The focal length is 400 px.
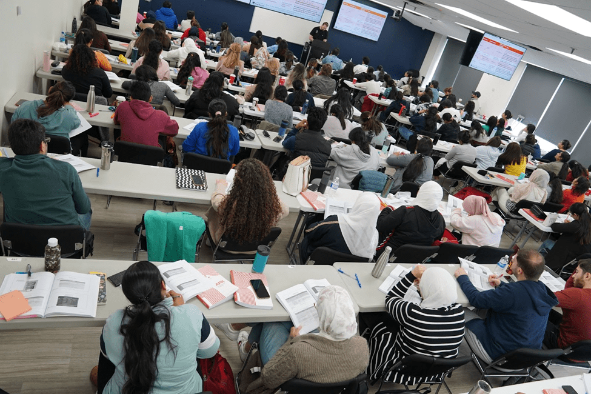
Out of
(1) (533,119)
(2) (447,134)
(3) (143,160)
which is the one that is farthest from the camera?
(1) (533,119)

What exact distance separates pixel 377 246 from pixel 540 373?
1.67 metres

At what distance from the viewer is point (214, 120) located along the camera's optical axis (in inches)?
161

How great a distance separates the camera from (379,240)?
13.0 feet

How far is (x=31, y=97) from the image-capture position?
176 inches

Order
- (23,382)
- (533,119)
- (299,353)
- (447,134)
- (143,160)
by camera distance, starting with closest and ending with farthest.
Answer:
1. (299,353)
2. (23,382)
3. (143,160)
4. (447,134)
5. (533,119)

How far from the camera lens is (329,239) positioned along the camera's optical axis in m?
3.32

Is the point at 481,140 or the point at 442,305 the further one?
the point at 481,140

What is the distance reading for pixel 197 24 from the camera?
9531 mm

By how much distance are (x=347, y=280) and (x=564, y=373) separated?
2.51m

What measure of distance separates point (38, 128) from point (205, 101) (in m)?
2.94

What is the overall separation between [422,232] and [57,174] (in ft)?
9.61

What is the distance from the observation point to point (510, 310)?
9.57 feet

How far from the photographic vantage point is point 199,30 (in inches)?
365

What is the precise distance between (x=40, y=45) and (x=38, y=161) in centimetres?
398

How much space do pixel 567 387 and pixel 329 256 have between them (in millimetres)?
1772

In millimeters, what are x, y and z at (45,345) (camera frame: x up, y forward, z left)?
(-988, 2654, 1662)

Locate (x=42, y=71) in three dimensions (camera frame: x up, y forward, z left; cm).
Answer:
(166, 529, 335)

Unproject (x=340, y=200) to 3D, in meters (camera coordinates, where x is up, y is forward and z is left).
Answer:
(-0.04, 4.04, -0.45)

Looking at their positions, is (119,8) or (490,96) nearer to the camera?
(119,8)

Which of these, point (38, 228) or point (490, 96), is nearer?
point (38, 228)

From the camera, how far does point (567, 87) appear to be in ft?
43.1

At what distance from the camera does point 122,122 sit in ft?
13.4
